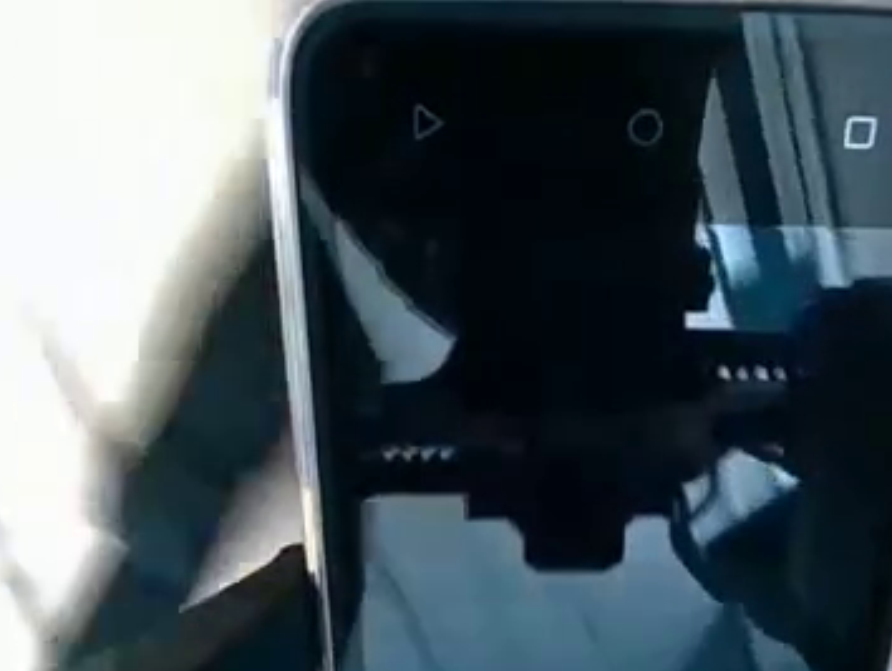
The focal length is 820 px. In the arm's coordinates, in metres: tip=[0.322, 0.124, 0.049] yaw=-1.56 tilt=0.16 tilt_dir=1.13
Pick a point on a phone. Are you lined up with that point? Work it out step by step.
Phone: pixel (618, 427)
Where the gripper would land: (616, 593)
Gap right in the image ≈ 0.000 m
Gap up in the image ≈ 0.027 m
Image right, in the arm's axes = (cos(yaw), sin(yaw)) = (cos(-1.56), sin(-1.56)) = (0.011, -1.000)
Image up, in the arm's axes = (-sin(yaw), cos(yaw)) = (1.000, 0.011)
Move = gap right × image right + gap up × image up = 0.000 × (0.011, -1.000) + 0.027 × (1.000, 0.011) = (0.027, 0.000) m
Target = tip + move = (0.322, 0.124) + (0.027, 0.000) = (0.349, 0.124) m
Length of the move = √(0.027² + 0.000²) = 0.027 m
Lined up (within 0.02 m)? 0.027 ≥ 0.02, so no
